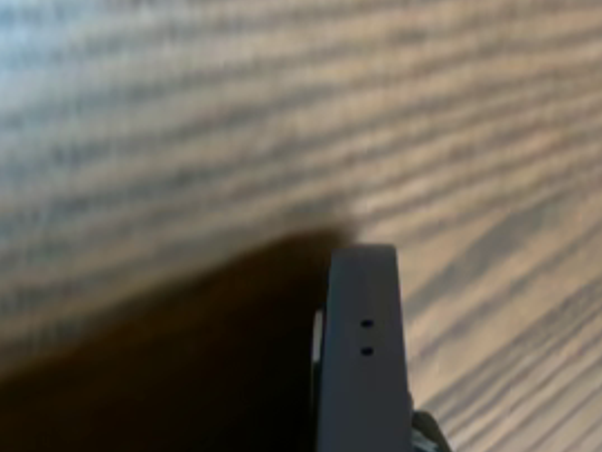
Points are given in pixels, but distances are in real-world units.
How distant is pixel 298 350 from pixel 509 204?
0.134 ft

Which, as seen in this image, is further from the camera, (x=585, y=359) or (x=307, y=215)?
(x=585, y=359)

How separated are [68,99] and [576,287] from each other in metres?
0.100

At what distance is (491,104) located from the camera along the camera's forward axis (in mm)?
100

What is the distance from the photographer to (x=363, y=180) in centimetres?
9.2

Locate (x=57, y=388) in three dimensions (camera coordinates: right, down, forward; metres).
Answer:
(-0.025, 0.016, 0.077)

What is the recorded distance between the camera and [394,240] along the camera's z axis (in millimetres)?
99

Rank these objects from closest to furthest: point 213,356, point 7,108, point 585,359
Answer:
point 7,108
point 213,356
point 585,359

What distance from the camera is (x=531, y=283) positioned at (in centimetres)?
12.3

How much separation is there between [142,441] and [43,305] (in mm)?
22

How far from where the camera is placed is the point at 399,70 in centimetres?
8.8

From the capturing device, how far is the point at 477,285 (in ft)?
0.373

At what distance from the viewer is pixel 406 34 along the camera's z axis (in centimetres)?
8.7

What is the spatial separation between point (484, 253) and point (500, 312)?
0.047ft

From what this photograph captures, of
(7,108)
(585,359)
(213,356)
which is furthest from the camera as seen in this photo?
(585,359)

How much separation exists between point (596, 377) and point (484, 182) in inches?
2.72

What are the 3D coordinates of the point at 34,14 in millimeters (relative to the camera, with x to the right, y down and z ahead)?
(-22, -18, 63)

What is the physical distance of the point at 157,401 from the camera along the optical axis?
8.5cm

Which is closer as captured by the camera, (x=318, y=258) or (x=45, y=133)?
(x=45, y=133)

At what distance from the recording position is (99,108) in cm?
6.9

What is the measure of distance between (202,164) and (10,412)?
31 millimetres

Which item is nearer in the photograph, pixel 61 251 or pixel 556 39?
pixel 61 251

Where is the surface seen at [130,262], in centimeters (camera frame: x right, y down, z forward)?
(-1.7, 0.4, 7.7)
